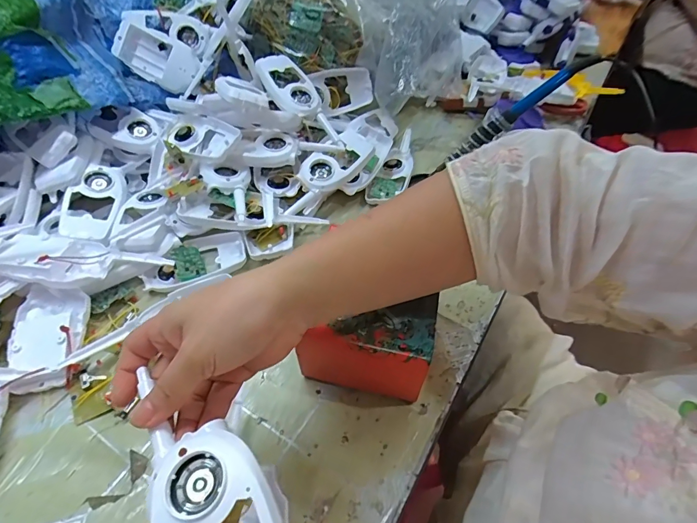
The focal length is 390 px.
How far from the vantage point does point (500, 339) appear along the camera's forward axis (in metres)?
0.531

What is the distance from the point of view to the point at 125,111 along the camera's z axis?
0.516 meters

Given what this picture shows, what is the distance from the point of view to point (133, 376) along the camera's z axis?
25.0 centimetres

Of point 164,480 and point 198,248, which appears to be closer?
point 164,480

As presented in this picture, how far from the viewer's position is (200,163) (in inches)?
18.81

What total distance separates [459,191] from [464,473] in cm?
30.4

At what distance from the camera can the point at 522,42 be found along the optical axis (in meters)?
0.763

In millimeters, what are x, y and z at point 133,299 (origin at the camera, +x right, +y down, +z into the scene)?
(-228, 41, 415)

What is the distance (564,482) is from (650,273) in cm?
14.5

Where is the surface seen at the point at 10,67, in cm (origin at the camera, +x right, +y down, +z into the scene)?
(-36.6, -21.0, 42.3)

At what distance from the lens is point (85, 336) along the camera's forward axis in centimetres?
38.1

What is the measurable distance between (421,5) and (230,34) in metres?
0.270

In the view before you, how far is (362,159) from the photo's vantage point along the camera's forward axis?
502mm

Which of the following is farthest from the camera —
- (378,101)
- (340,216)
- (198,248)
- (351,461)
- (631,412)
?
(378,101)

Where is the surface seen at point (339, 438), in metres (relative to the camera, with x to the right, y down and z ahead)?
(-0.007, 0.151, 0.333)

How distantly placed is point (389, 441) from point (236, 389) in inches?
5.77

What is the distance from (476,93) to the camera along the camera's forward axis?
2.087 feet

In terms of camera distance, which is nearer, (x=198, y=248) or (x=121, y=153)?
(x=198, y=248)

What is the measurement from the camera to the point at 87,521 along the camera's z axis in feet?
0.956

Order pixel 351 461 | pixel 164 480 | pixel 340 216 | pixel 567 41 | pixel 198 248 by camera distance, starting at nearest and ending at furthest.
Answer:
pixel 164 480
pixel 351 461
pixel 198 248
pixel 340 216
pixel 567 41

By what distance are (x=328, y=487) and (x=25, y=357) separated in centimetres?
29.0

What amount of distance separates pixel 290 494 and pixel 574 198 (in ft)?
0.975

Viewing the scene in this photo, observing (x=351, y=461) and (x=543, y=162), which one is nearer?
(x=543, y=162)
